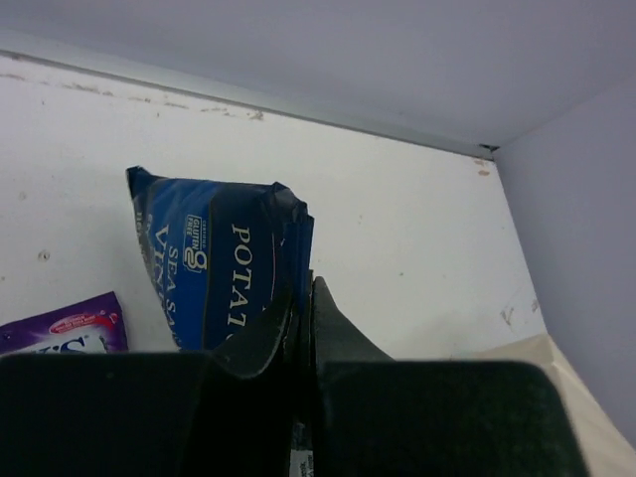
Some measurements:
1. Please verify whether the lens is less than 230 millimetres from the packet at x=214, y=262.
yep
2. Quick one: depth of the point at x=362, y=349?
3.3 inches
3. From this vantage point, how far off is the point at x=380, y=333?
16.3 inches
